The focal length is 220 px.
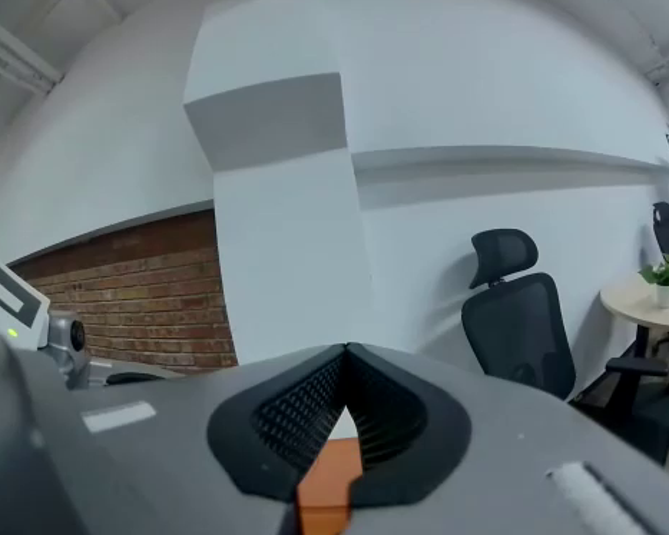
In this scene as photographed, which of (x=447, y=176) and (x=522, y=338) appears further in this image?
(x=447, y=176)

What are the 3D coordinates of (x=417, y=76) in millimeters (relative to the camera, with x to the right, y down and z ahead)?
(284, -660, 548)

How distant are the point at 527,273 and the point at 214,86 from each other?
1.268 meters

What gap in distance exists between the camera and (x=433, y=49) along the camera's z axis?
53.8 cm

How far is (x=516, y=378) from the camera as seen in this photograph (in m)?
0.517

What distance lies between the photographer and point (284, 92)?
1.347 ft

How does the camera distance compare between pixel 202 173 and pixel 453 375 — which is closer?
pixel 453 375

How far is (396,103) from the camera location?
55.6cm

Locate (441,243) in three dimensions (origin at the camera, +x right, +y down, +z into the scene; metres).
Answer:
(0.394, -0.081, 0.735)

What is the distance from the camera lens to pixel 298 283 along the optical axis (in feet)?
1.880

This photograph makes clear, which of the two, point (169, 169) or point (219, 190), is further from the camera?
point (169, 169)

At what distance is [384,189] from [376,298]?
39.1 cm

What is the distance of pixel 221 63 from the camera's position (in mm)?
383

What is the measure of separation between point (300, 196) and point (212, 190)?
303 mm

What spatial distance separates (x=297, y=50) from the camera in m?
0.380

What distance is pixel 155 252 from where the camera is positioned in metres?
0.766

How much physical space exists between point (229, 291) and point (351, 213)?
1.304ft

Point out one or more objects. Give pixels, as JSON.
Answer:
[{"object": "box", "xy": [324, 485]}]
